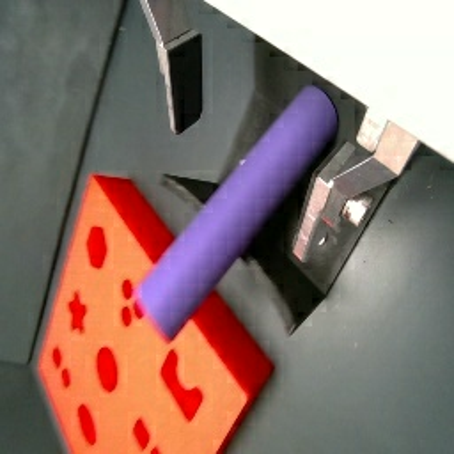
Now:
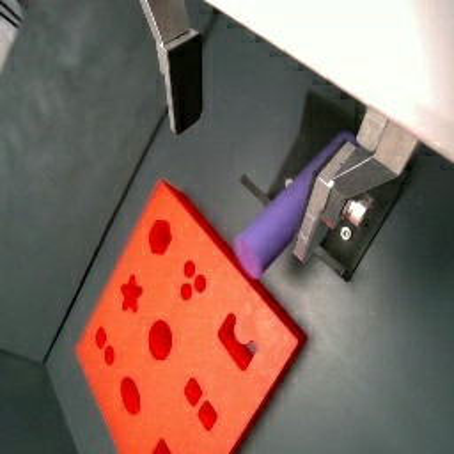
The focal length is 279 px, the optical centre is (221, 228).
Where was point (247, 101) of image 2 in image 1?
hidden
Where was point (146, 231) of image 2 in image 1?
[83, 240]
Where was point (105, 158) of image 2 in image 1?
[43, 147]
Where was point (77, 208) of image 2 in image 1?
[24, 208]
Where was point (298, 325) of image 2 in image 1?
[263, 351]
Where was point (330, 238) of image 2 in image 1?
hidden
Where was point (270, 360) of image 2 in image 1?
[217, 415]
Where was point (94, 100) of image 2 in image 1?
[12, 77]
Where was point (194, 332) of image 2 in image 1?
[137, 366]
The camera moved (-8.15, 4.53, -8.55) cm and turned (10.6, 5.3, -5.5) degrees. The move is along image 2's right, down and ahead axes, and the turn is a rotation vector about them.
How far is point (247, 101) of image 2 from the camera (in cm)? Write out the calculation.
Same point in image 1: hidden, so can't triangulate
Depth ≈ 38.2 cm
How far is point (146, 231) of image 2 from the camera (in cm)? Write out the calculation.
Same point in image 1: (83, 240)
Lens distortion: small
Without the rotation = (83, 240) rotated by (-10.6, -5.3, 5.5) degrees = (43, 279)
Parallax in x = 43 − 146 = -103 px
Pixels from centre = 43 − 221 = -178 px
Depth = (focal length × move right − pixels from centre × move ahead) / parallax = (279 × (-8.15) − (-178) × (-8.55)) / (-103) = (-2273.85 − 1521.9) / (-103) = -3795.75 / (-103) = 36.9 cm
